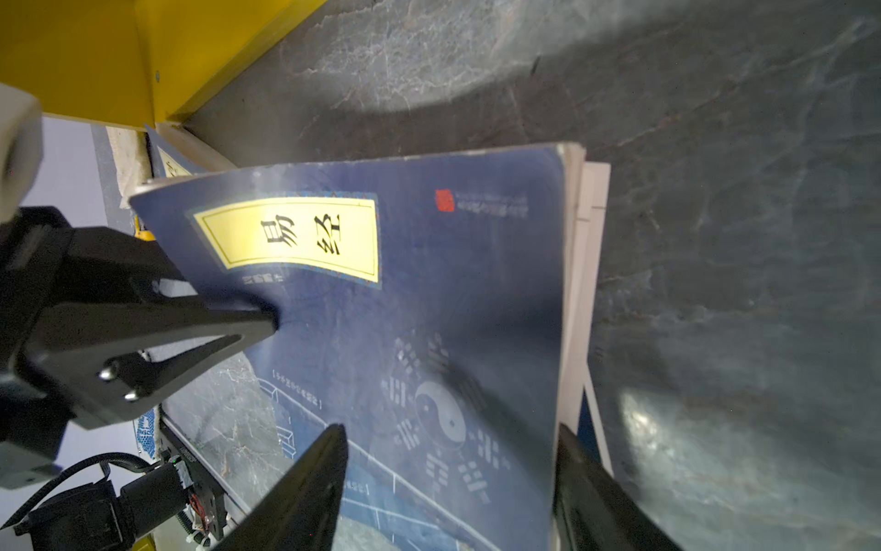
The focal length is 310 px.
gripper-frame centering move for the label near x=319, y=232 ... 53 mm left / 39 mm up
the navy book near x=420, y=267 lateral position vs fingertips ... 7 mm left
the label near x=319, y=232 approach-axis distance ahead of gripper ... 67 mm
